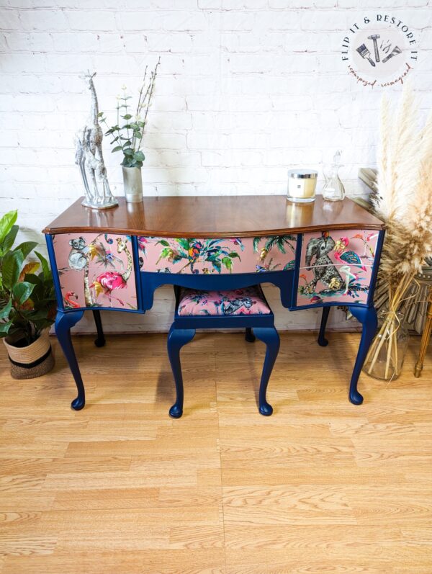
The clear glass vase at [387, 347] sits 209 centimeters from the camera.
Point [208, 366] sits 220 centimeters from the camera.
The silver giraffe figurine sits 180 centimeters from the camera.
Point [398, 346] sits 208 centimeters from the camera.
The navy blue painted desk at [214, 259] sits 168 centimeters from the camera.
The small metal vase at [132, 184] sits 192 centimeters from the camera.
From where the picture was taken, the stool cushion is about 182 centimeters away.
